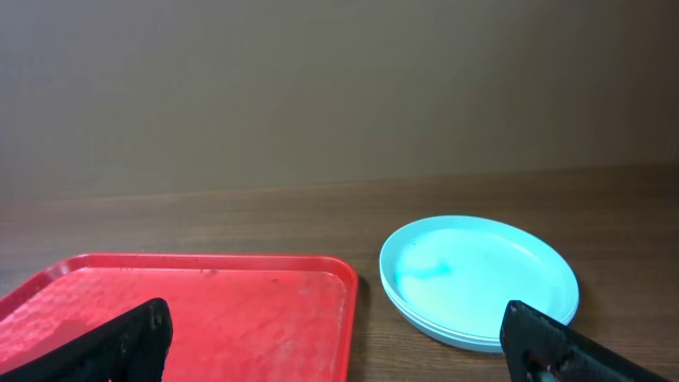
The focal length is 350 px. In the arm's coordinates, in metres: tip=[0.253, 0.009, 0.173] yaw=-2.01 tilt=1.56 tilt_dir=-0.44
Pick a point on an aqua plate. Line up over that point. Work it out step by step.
Aqua plate: pixel (463, 263)
Where the gripper would land: below the image
Offset right in the image ≈ 0.123 m
Offset up in the image ≈ 0.235 m
Image right, in the arm's axes = (cos(yaw), sin(yaw)) = (cos(-2.01), sin(-2.01)) = (-0.425, -0.905)
Image up, in the arm's axes = (-sin(yaw), cos(yaw)) = (0.905, -0.425)
Move = offset right · image right + offset up · image up = 0.123 · (-0.425, -0.905) + 0.235 · (0.905, -0.425) = (0.160, -0.211) m
Goal = tip + move = (0.253, 0.009) + (0.160, -0.211) = (0.413, -0.202) m
Length of the move = √(0.160² + (-0.211)²) = 0.265 m
Lined up before moving (within 0.02 m)? 0.265 ≥ 0.02, so no
